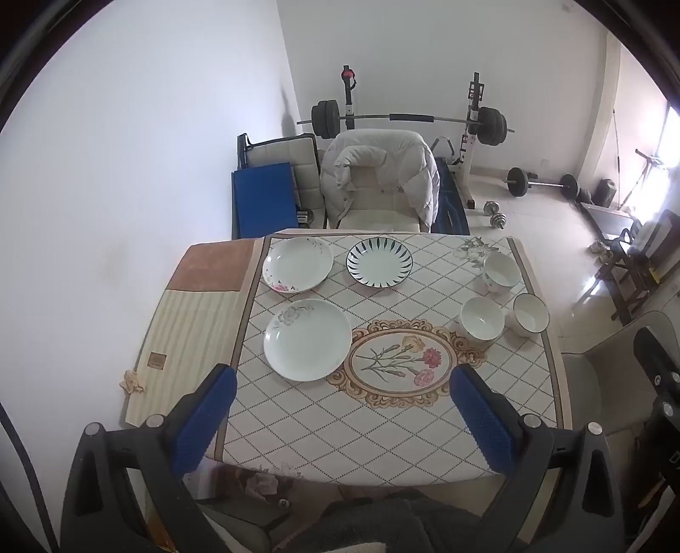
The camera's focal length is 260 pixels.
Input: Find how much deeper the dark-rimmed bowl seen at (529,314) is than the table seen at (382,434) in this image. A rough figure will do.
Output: It's 0.09 meters farther away.
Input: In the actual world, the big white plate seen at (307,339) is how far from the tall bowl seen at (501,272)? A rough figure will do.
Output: The distance is about 0.57 meters.
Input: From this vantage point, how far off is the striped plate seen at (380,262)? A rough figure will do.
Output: About 0.72 meters from the camera.
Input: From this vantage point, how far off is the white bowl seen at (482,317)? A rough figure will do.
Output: The camera is 0.58 meters from the white bowl seen at (482,317).
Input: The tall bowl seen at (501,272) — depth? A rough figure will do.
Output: The camera is 0.65 meters from the tall bowl seen at (501,272).
